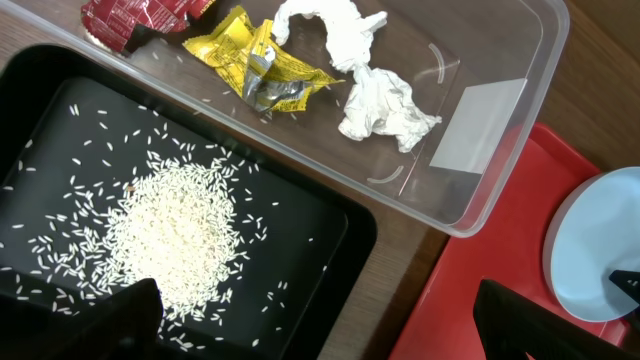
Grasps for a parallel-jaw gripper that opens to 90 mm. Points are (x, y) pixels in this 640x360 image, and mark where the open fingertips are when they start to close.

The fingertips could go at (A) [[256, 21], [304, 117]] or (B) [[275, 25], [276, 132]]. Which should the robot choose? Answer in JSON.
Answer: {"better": "A", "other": "blocked"}

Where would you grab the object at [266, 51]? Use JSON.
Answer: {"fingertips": [[233, 41], [314, 115]]}

